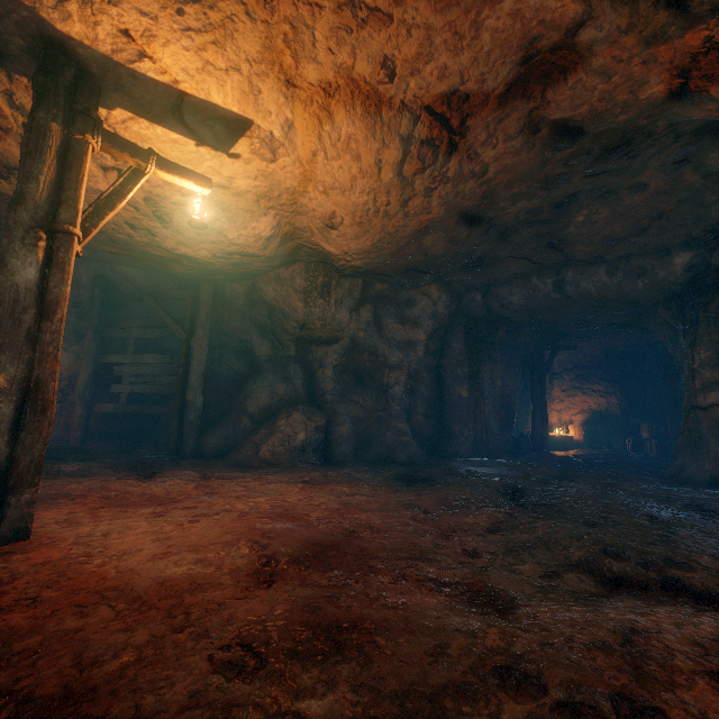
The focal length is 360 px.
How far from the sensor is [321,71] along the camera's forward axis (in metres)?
4.40

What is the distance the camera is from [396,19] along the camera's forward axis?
3.63m

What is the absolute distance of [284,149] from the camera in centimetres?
540

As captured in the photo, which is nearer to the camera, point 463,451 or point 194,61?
point 194,61

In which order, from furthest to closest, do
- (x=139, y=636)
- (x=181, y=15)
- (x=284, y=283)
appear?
(x=284, y=283) > (x=181, y=15) > (x=139, y=636)

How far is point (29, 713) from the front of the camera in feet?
4.59

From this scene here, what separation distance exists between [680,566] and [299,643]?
3.09 metres

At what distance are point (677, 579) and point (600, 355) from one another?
53.9 ft

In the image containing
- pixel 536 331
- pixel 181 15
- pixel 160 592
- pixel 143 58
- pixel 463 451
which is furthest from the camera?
pixel 536 331

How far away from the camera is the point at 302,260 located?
342 inches

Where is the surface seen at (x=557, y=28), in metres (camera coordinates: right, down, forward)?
(1.94, -3.24, 3.52)

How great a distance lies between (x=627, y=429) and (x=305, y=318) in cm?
1544

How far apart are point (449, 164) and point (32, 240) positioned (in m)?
5.09

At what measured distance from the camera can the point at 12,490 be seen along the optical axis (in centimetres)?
316

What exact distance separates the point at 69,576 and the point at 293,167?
224 inches

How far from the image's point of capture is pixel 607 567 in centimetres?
293

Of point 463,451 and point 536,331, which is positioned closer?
point 463,451

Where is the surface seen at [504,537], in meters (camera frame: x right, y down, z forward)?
(1.45, 1.78, 3.59)

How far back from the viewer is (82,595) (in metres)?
2.30

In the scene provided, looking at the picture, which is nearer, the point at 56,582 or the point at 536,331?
the point at 56,582

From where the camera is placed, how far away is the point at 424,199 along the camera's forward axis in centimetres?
584

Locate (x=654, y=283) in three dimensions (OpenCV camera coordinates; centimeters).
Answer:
(693, -178, 845)

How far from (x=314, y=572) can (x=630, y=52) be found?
5504 millimetres
